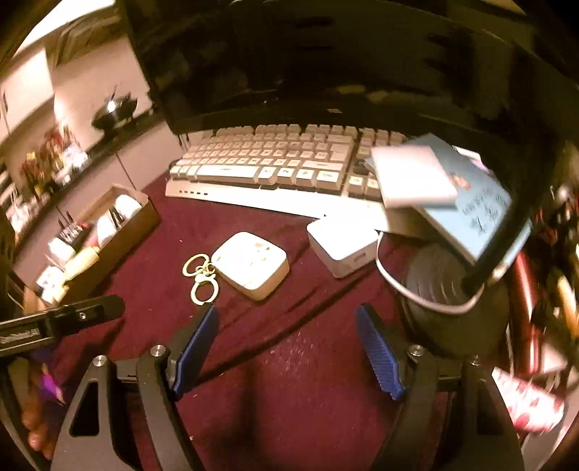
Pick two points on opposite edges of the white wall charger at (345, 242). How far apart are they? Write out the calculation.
Actual size ≈ 5.2 cm
Edge pixels: (331, 215), (359, 268)
Size in pixels = √((359 − 331)² + (268 − 215)²) = 60 px
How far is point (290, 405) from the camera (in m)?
0.118
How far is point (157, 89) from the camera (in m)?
0.312
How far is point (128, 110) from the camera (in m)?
0.836
